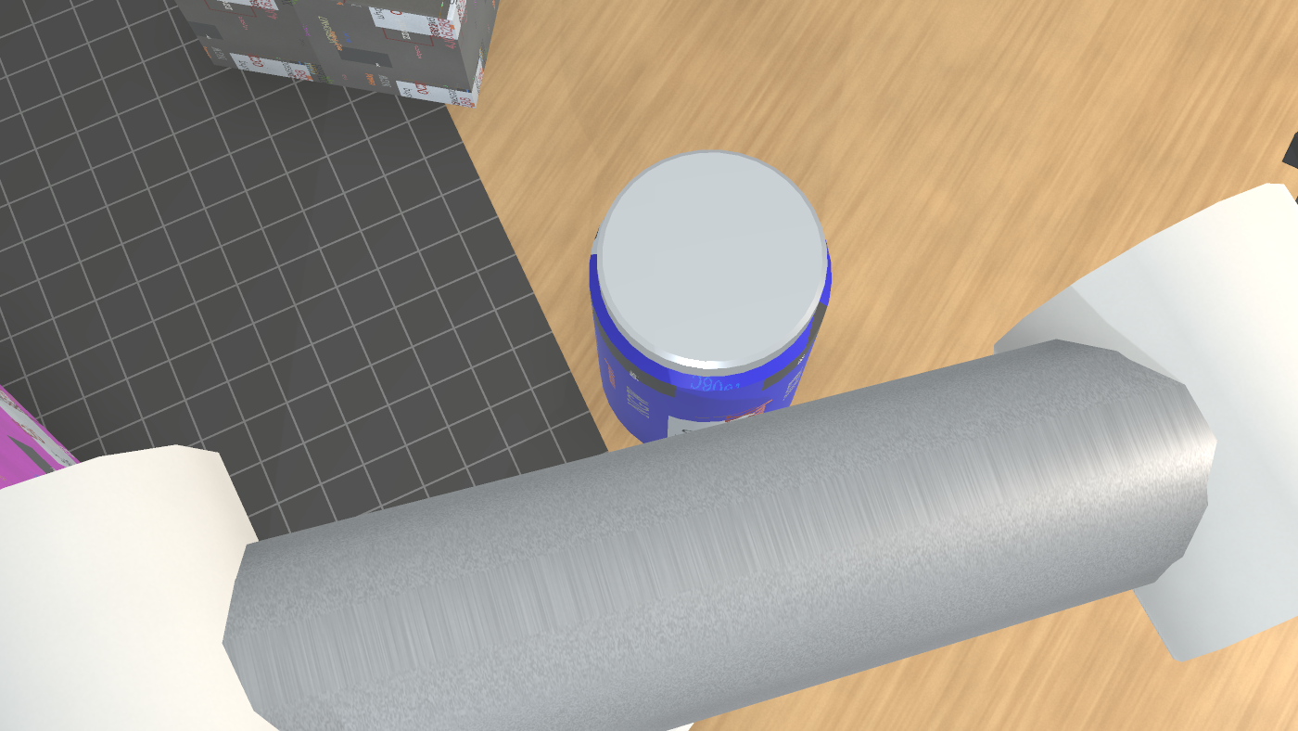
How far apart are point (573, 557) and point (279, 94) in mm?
491

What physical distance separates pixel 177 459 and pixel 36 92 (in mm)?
501

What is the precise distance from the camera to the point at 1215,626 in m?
0.33

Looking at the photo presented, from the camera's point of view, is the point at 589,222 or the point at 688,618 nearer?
the point at 688,618

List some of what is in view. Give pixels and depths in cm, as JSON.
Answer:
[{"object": "jar", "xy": [706, 292], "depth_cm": 54.5}]

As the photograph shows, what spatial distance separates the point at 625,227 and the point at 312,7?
0.642 feet

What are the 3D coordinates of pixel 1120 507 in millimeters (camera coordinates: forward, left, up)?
(322, -97, -29)

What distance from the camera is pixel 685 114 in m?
0.73

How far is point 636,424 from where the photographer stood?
656mm

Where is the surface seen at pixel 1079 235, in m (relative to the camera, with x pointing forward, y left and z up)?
(0.713, -0.196, 0.059)

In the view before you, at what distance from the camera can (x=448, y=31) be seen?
25.69 inches

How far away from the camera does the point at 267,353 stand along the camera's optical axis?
698 mm

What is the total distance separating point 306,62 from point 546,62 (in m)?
0.11

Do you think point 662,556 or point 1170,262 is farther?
point 1170,262

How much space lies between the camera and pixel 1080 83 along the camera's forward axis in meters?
0.73

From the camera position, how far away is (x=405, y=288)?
0.71 m

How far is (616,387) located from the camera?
0.63 m

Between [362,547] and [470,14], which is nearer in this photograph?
[362,547]
